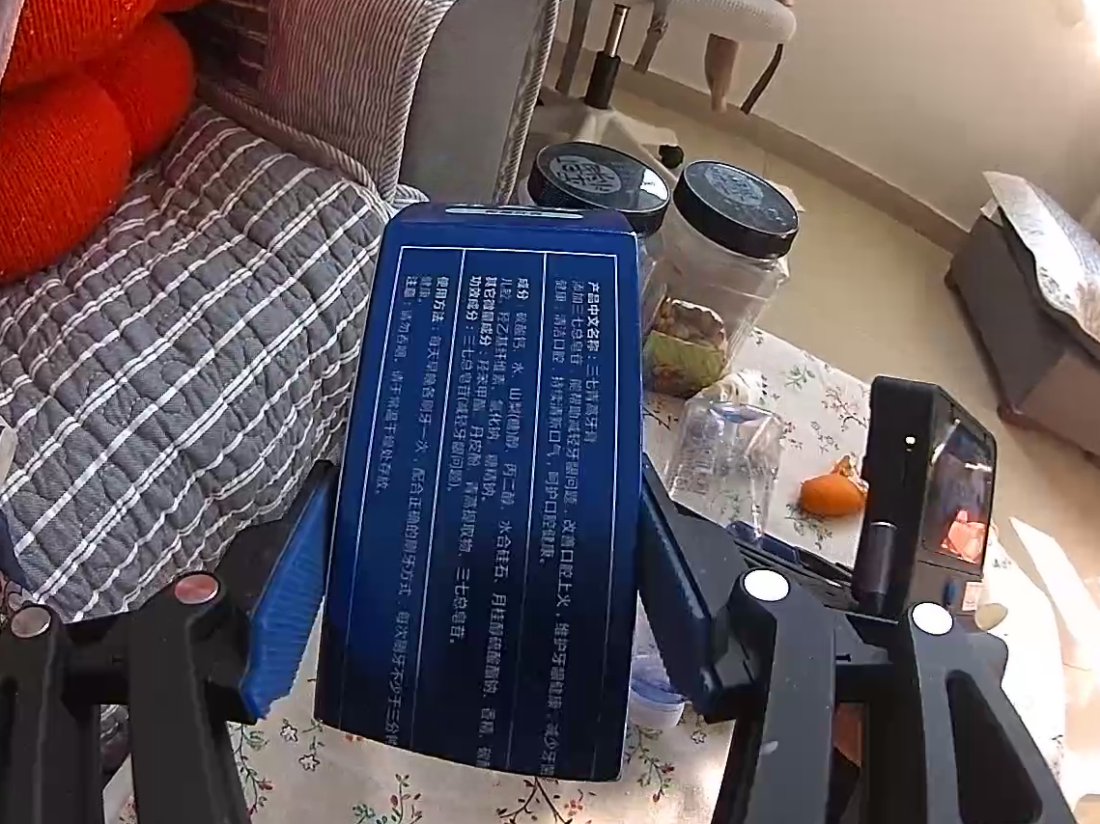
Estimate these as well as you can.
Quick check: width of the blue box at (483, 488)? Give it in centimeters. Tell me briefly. In reality, the blue box at (483, 488) is 5.5 centimeters wide.
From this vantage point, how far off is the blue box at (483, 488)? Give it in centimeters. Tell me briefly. The distance from the camera to the blue box at (483, 488) is 10.3 centimeters.
